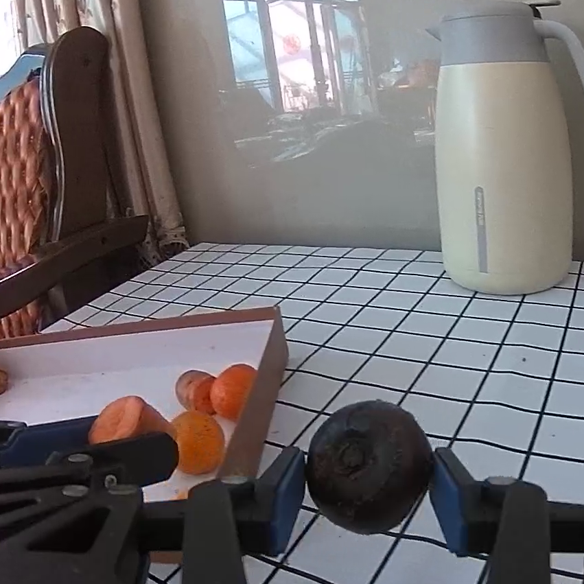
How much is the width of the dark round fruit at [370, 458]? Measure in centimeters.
3.4 cm.
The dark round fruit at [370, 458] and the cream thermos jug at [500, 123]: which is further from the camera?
The cream thermos jug.
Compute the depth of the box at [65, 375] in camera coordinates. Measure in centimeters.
42.1 cm.
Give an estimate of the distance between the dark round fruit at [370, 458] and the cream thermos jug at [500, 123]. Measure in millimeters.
356 mm.
